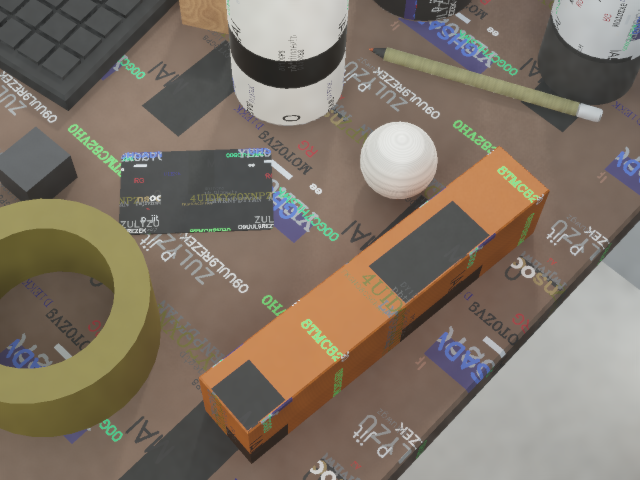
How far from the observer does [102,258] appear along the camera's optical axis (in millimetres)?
552

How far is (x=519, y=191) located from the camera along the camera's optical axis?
22.40 inches

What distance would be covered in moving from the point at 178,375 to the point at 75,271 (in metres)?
0.084

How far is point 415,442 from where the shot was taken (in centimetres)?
55.2

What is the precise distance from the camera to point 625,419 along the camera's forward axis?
1.412 metres

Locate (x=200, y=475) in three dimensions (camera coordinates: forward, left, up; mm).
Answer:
(541, 59, -116)

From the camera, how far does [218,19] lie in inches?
26.17

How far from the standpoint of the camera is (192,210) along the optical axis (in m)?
0.613

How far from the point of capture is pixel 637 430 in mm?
1406

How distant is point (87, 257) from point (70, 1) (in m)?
0.182

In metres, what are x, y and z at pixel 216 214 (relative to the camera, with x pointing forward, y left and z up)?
(0.612, 0.058, 0.014)

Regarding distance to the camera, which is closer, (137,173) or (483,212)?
(483,212)

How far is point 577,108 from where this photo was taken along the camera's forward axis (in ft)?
2.111

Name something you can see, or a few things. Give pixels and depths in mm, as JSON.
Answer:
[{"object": "block", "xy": [36, 167], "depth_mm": 599}, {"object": "card", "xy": [196, 191], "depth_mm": 619}]

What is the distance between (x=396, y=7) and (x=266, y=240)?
175 millimetres

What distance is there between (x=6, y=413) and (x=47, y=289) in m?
0.087

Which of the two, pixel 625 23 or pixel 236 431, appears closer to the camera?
pixel 236 431
